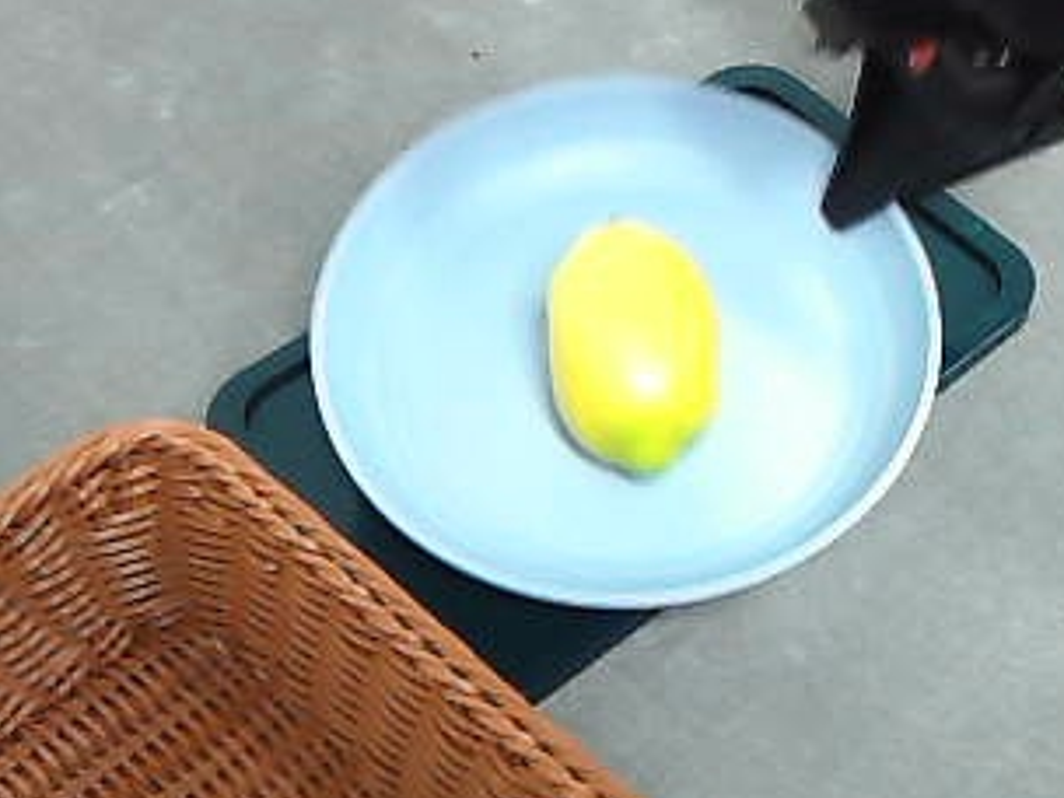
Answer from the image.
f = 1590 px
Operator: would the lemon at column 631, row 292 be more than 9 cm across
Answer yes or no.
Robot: no
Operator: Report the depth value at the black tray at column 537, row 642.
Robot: Depth: 50.4 cm.
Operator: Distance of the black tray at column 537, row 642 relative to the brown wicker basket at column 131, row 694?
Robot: Around 12.4 cm.
